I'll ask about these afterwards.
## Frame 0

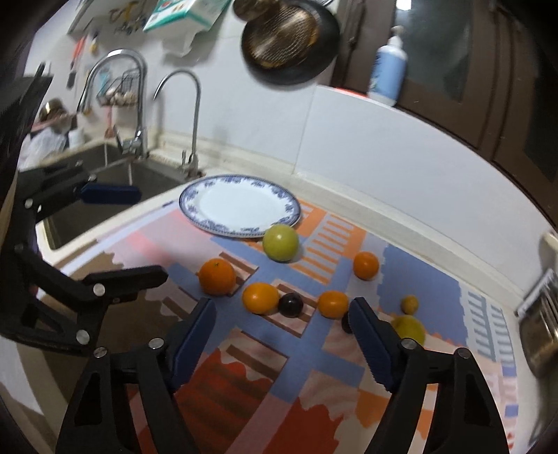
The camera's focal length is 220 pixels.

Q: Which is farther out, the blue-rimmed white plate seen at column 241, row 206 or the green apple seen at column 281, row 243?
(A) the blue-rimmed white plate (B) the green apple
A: A
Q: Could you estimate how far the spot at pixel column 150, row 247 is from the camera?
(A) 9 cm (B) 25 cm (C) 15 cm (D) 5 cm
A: B
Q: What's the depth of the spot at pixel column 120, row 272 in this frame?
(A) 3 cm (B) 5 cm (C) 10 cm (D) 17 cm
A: C
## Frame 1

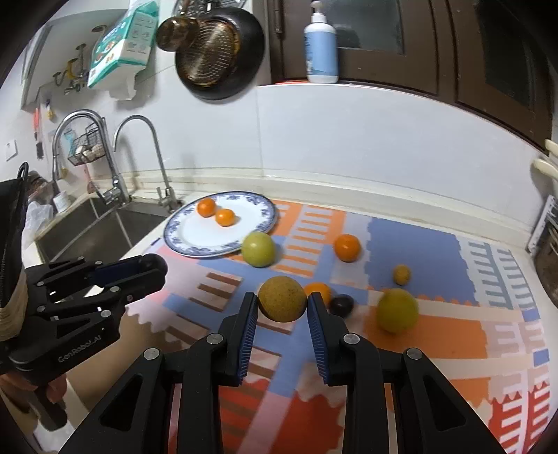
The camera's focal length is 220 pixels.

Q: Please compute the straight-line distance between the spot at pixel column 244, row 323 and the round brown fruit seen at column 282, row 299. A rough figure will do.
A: 3 cm
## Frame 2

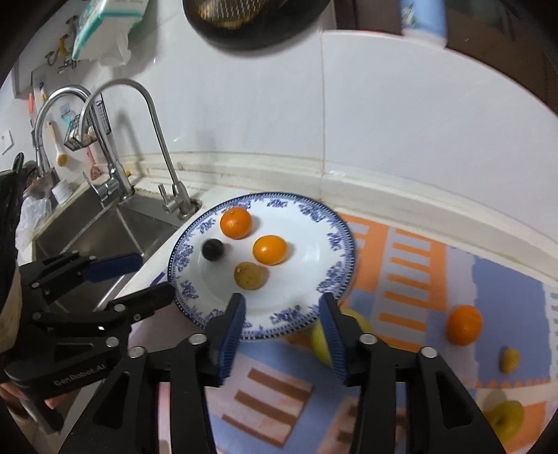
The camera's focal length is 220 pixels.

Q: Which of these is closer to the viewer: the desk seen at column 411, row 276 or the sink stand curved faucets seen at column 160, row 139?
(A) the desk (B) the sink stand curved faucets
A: A
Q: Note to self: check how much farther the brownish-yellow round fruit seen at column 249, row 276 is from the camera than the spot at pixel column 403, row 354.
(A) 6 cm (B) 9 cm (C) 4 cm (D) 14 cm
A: D
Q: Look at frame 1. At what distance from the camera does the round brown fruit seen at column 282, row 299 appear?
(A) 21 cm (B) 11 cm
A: B
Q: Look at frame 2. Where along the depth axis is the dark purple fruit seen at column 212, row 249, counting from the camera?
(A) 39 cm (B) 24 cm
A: B
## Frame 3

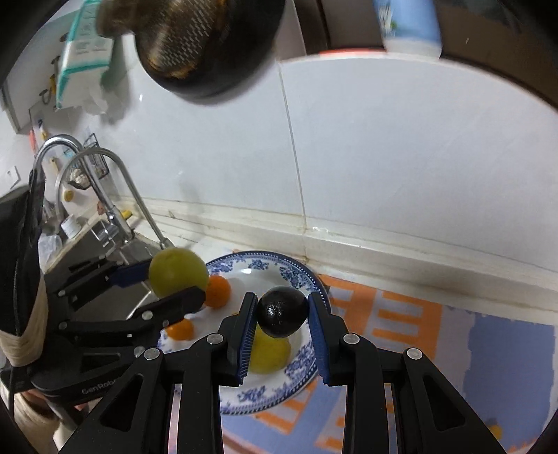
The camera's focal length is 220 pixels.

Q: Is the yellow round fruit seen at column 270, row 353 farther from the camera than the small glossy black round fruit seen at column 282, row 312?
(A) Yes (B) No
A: A
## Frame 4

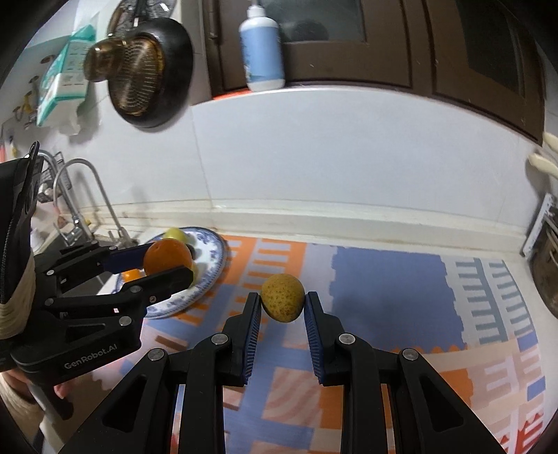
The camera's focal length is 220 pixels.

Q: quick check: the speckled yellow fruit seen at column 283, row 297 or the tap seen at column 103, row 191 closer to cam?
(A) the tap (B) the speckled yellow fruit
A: B
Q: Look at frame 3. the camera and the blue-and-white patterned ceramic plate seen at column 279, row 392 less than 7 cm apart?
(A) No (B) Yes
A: A
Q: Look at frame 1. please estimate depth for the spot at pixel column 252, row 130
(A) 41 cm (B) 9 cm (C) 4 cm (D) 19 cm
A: A
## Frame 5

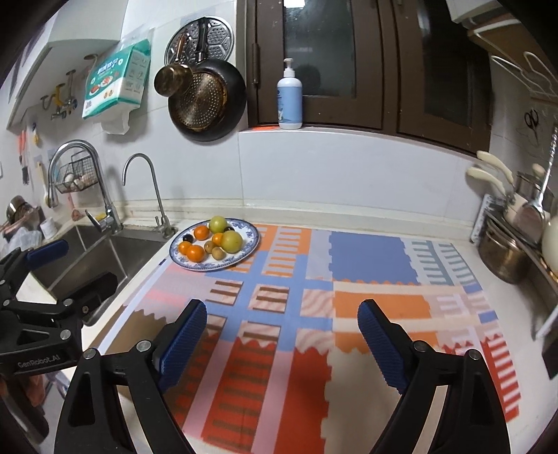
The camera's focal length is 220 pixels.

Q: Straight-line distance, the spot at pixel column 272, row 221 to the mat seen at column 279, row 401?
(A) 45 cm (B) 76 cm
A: A
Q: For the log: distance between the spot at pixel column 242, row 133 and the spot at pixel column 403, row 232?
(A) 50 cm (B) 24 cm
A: A
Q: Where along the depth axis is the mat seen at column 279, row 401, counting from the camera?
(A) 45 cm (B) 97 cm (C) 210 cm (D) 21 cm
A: D
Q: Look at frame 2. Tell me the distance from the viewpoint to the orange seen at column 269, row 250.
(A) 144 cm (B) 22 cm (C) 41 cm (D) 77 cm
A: B
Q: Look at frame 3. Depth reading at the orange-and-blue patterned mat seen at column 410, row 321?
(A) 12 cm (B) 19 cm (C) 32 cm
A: B
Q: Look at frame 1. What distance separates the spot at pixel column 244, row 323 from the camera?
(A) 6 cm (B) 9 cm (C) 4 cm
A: B
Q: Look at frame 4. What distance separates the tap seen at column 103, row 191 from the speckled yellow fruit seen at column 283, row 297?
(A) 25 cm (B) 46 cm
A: B
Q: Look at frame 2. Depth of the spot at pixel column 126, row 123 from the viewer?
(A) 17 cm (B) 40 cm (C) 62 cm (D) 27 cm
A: B
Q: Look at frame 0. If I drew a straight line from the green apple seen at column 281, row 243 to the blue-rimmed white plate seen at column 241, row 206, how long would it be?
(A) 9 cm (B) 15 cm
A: B
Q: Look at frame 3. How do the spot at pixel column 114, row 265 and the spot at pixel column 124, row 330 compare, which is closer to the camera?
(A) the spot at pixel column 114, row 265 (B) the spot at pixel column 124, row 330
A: B
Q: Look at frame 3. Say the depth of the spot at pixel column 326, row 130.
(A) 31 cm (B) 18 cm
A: B
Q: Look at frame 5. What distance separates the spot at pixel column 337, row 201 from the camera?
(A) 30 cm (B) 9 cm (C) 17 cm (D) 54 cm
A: D
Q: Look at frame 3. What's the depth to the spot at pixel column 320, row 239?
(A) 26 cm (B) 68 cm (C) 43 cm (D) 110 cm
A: A
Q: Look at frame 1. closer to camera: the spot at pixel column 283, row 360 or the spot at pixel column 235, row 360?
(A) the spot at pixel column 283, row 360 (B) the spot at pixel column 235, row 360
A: B
